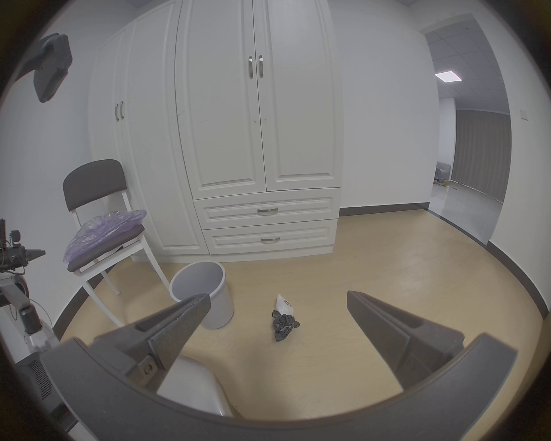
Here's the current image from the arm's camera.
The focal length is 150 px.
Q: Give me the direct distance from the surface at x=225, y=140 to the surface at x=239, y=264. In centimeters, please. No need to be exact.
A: 72
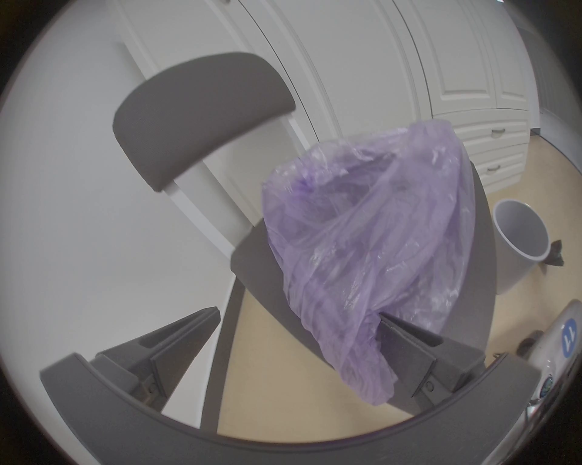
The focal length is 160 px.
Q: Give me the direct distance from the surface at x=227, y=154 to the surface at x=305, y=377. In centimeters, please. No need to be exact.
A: 81
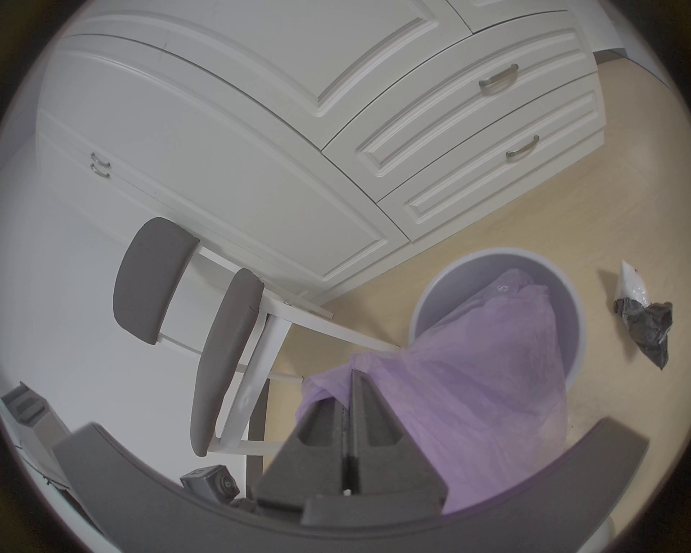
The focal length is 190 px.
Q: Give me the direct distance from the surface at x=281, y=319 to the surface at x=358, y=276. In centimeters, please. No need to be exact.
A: 44
